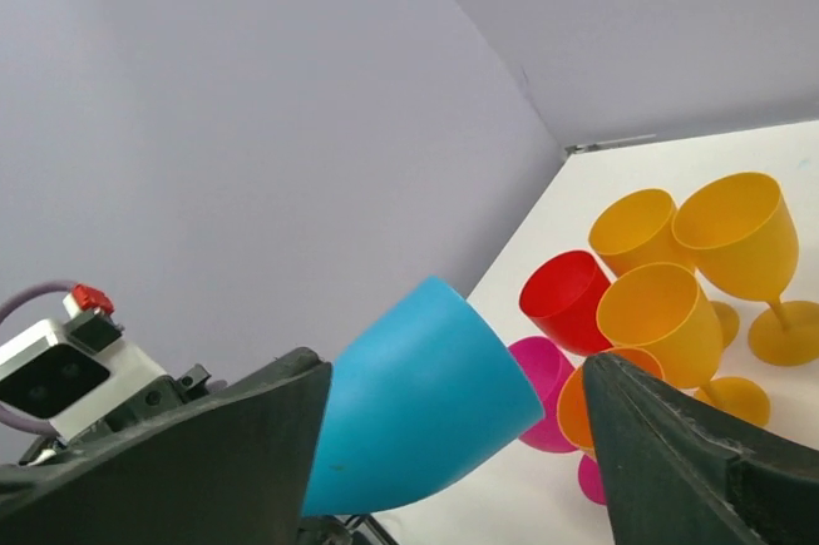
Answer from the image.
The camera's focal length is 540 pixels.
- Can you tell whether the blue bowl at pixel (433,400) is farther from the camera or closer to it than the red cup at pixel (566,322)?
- Closer.
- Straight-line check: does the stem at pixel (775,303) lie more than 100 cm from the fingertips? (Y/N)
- N.
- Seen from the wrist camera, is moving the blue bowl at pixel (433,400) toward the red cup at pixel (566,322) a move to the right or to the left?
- Right.
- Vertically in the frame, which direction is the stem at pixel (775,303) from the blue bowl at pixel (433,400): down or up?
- Up.
